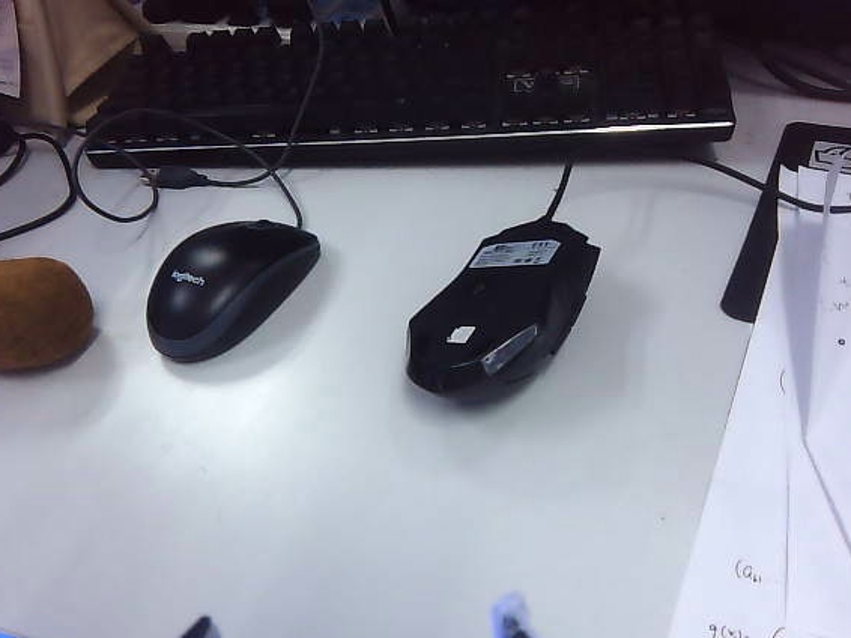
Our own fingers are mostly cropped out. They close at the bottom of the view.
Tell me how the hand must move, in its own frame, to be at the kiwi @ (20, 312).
0.185 m left, 0.068 m down, 0.221 m forward
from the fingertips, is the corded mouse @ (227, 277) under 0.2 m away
no
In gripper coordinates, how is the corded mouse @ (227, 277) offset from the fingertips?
0.093 m left, 0.062 m down, 0.248 m forward
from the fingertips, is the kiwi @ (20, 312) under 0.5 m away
yes
